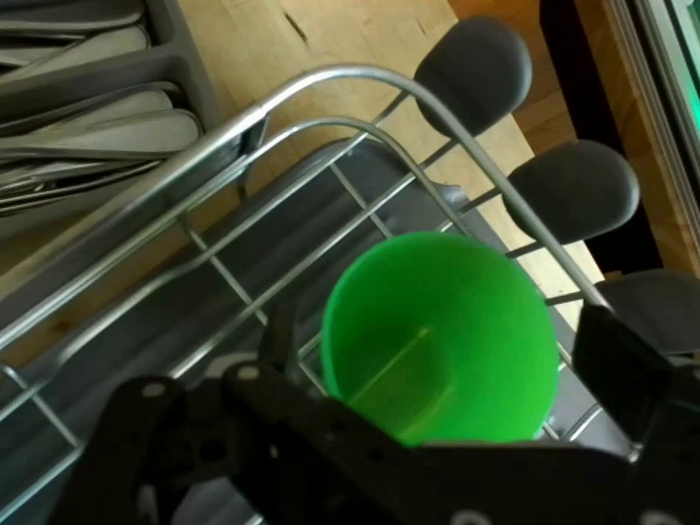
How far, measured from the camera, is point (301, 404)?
3.83 inches

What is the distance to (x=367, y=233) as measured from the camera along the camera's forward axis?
0.272 metres

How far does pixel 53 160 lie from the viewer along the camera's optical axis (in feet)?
0.812

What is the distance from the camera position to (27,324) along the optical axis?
0.184 meters

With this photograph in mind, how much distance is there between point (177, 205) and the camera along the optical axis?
0.676ft

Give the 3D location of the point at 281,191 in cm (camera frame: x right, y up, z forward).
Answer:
(-3.3, 3.4, 25.8)

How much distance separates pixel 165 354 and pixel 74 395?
40mm

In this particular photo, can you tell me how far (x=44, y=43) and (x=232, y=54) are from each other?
0.318 ft

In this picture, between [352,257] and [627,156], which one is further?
[627,156]

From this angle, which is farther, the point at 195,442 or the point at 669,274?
the point at 669,274

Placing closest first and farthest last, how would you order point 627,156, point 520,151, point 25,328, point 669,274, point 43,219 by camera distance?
1. point 25,328
2. point 669,274
3. point 43,219
4. point 520,151
5. point 627,156

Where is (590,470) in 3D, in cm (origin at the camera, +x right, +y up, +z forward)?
(4.0, -3.5, 9.1)

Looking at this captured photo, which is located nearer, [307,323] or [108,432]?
[108,432]

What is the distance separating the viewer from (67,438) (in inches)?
8.54

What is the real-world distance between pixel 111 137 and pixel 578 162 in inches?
8.14

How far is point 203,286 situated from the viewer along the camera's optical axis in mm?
244

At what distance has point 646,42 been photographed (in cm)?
47.6

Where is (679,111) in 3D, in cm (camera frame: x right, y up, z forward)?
(28.1, 12.9, 46.5)

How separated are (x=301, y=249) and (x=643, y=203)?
1.288ft

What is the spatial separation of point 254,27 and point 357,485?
30.1cm

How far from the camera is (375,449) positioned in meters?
0.086

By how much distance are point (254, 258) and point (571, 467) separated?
0.185m

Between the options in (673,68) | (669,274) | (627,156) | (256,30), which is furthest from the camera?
(627,156)
